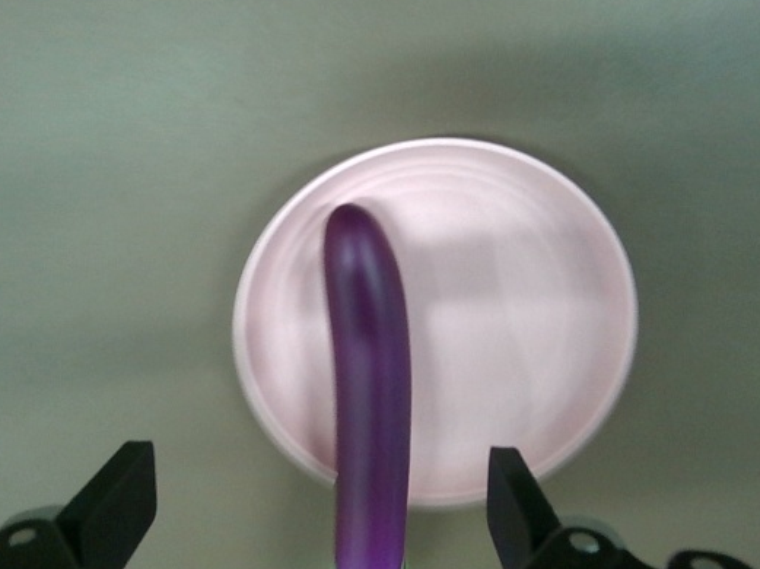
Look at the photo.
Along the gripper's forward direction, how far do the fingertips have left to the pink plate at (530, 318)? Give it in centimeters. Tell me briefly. About 13.6 cm.
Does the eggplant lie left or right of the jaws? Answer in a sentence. It's right for the eggplant.
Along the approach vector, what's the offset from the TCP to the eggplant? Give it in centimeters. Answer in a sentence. That'd be 9.0 cm.
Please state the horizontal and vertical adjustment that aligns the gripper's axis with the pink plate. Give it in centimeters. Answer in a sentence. The offset is 10.1 cm right and 2.2 cm up.
